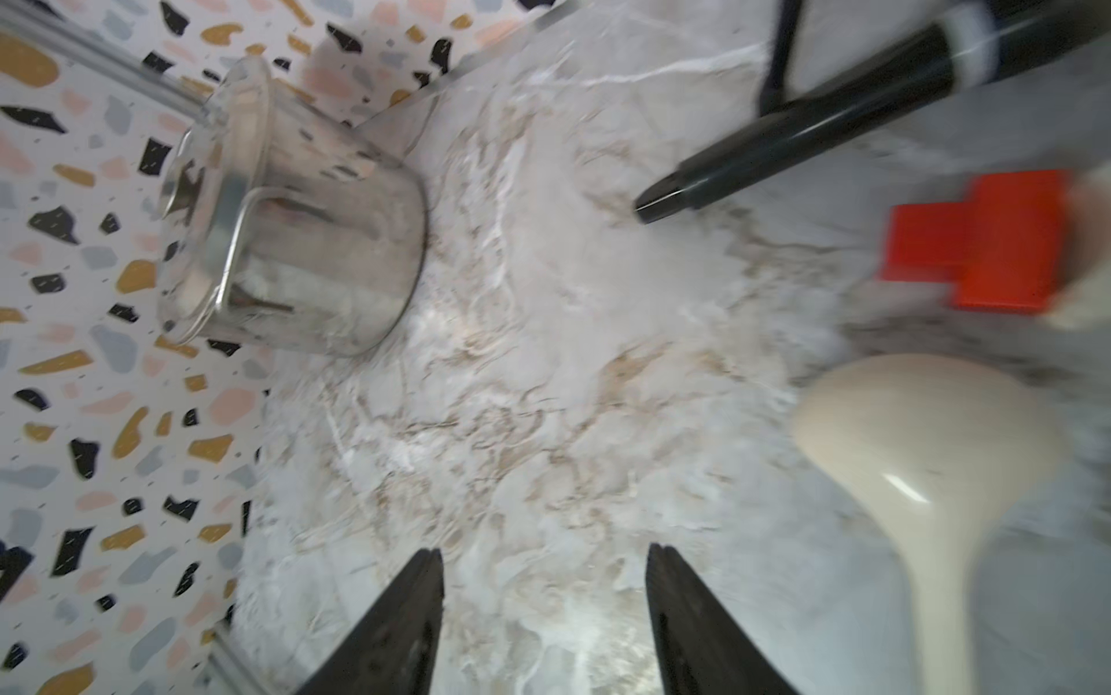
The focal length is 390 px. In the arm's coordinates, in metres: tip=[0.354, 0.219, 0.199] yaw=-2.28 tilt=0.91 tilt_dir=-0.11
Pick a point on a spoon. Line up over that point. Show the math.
Spoon: pixel (931, 435)
Going straight down, the gripper lands at: (722, 497)
Error right in the image ≈ 0.093 m
Error up in the image ≈ 0.032 m
Image right, in the arm's axes = (cos(yaw), sin(yaw)) = (cos(-2.28), sin(-2.28)) = (-0.651, -0.759)
Image up, in the arm's axes = (-sin(yaw), cos(yaw)) = (0.759, -0.651)
Move = error right * image right + error up * image up = 0.093 * (-0.651, -0.759) + 0.032 * (0.759, -0.651) = (-0.036, -0.091) m
Target = tip + move = (0.354, 0.219) + (-0.036, -0.091) = (0.318, 0.128) m
Distance to move = sqrt((-0.036)^2 + (-0.091)^2) = 0.098 m
Lined up before the move (within 0.02 m)? 0.098 >= 0.02, so no
